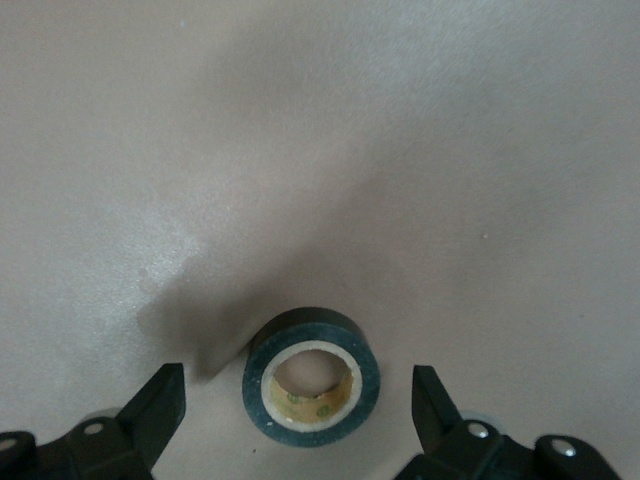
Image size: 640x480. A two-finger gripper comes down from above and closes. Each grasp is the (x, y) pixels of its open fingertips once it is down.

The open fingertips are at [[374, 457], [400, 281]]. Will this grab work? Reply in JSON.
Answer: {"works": false, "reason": "slips"}

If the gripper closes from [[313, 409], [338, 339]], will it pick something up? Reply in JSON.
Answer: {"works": false, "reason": "too_narrow"}

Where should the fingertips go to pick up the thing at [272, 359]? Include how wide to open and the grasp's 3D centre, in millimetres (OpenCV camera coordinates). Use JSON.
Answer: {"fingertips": [[215, 383], [399, 358]], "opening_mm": 75, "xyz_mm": [-6, 52, 158]}

